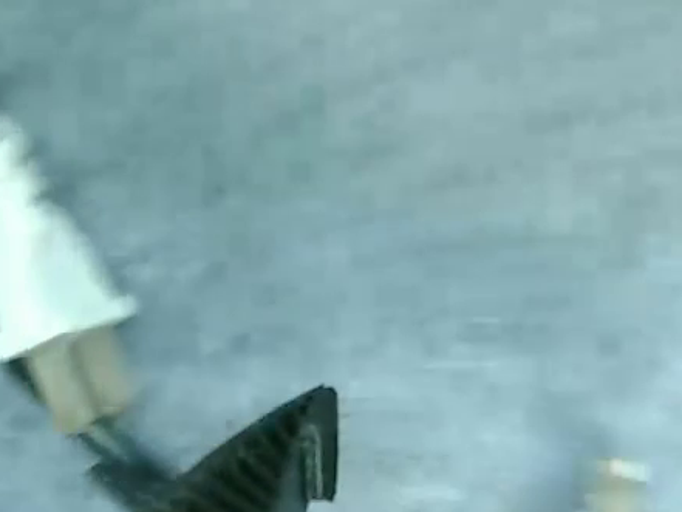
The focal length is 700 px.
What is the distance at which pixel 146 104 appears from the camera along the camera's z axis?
0.460 feet

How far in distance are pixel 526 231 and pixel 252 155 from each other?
57 millimetres

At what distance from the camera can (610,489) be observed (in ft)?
0.48

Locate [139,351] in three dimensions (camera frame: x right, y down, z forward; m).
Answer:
(-0.042, 0.020, 0.149)

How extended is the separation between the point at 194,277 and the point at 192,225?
0.01 metres

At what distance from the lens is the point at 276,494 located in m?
0.10

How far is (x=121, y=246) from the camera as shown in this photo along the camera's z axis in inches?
5.72

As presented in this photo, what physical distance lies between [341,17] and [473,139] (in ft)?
0.11

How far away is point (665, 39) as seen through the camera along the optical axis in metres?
0.13

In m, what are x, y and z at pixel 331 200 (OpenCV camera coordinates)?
(-0.002, -0.011, 0.141)

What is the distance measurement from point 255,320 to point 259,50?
5.4cm

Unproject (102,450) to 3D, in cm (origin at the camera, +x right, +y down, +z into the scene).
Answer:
(-5.1, 4.2, 15.2)

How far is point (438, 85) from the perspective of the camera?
0.446 feet

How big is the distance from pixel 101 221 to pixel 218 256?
0.079ft

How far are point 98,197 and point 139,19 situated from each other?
35mm

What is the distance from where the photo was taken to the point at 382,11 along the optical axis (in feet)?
0.44

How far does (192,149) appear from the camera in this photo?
5.56 inches

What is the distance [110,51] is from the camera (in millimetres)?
139
